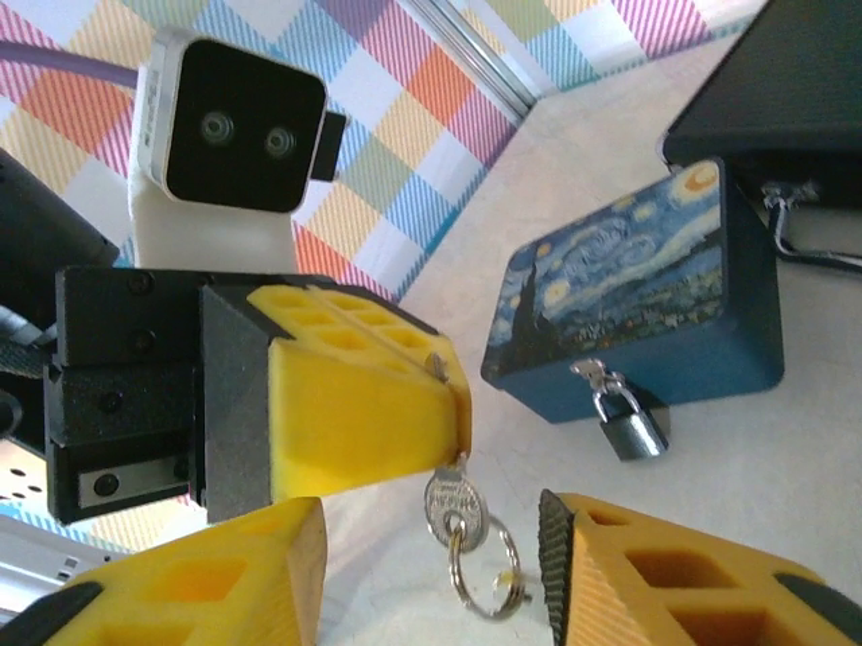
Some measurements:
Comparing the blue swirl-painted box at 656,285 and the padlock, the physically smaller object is the padlock.
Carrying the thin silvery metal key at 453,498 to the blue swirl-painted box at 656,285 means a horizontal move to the right in the frame.
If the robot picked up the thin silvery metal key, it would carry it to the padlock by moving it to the right in the frame.
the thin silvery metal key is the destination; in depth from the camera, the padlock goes closer
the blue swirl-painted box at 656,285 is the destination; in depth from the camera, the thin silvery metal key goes farther
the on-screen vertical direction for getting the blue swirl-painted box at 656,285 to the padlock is down
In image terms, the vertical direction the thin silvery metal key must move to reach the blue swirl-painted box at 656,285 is up.
